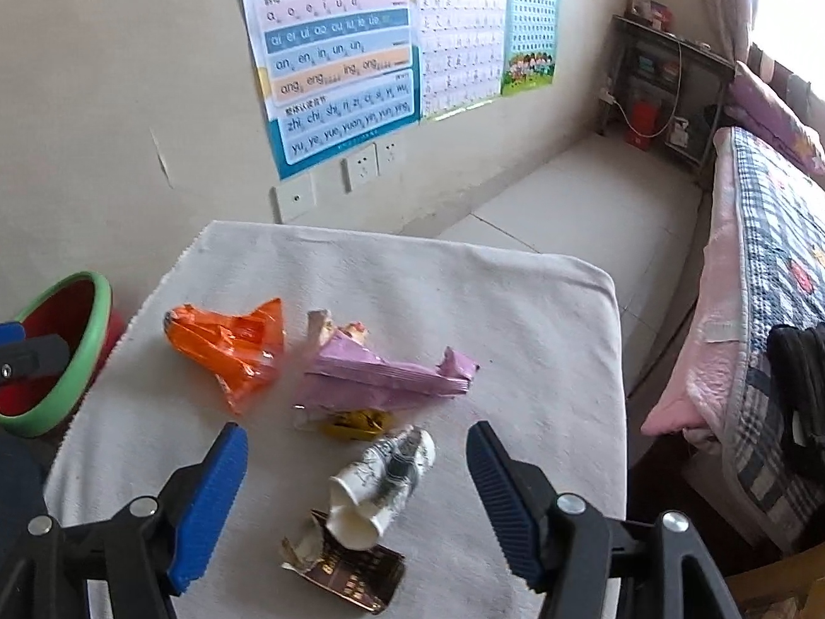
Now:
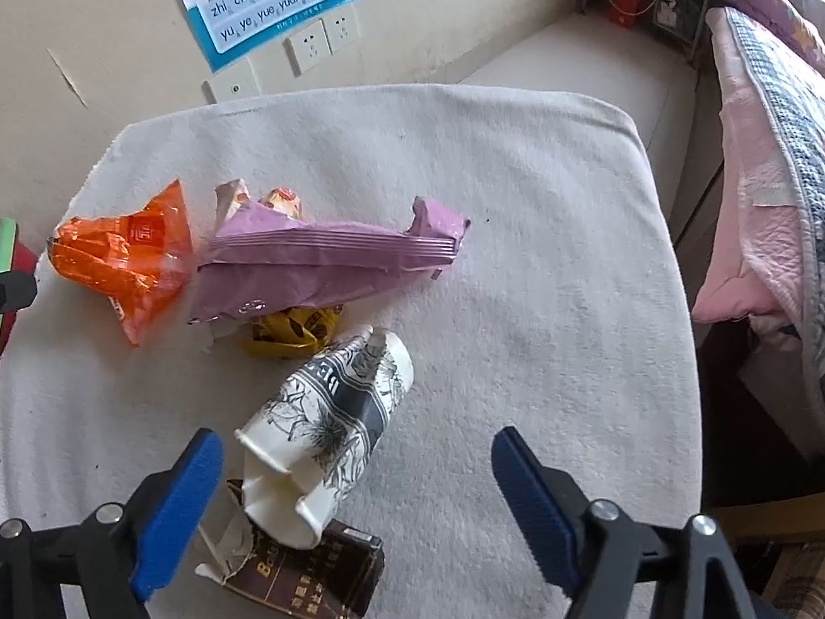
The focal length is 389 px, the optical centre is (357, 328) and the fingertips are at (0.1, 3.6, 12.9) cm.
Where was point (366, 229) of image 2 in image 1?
[418, 369]
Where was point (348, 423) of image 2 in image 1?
[396, 480]
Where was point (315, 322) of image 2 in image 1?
[376, 418]
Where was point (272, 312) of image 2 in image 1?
[355, 410]
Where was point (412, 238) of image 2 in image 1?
[444, 378]
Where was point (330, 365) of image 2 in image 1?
[389, 446]
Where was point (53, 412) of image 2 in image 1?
[145, 450]
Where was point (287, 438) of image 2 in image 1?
[363, 484]
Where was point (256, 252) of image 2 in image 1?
[351, 373]
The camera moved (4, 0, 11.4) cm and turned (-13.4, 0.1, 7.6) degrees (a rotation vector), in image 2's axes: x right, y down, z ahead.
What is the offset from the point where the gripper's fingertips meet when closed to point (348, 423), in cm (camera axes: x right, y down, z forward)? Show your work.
In image 1: (396, 480)
Lens distortion: too large to triangulate
Depth: about 14.1 cm
Right of the camera = (x - centre x) * depth / focal length = (348 - 357) * 14.1 / 389 = -0.3 cm
Down from the camera = (y - centre y) * depth / focal length = (423 - 328) * 14.1 / 389 = 3.4 cm
From the fingertips = (right, down, depth) - fingertips = (-0.3, 3.4, 14.1) - (0.1, 3.6, 12.9) = (-0.4, -0.2, 1.2) cm
Is that point where the fingertips would close? maybe
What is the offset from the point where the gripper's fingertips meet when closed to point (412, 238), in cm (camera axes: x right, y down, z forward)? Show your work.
In image 1: (444, 378)
Lens distortion: small
With the camera's turn undone = (444, 378) rotated by (13.4, -0.1, -7.6) degrees = (443, 275)
Shift in y = 275 - 238 = 37 px
Pixels from centre = 275 - 328 = -53 px
Depth = (focal length * move down - pixels from centre * move ahead) / shift = (389 * 0 - (-53) * 11.4) / 37 = (0 - (-604.2)) / 37 = 604.2 / 37 = 16.3 cm
Right of the camera = (x - centre x) * depth / focal length = (412 - 357) * 16.3 / 389 = 2.3 cm
Down from the camera = (y - centre y) * depth / focal length = (238 - 328) * 16.3 / 389 = -3.8 cm
From the fingertips = (right, down, depth) - fingertips = (2.3, -3.8, 16.3) - (0.1, 3.6, 12.9) = (2.2, -7.4, 3.4) cm
Is that point where the fingertips would close? no
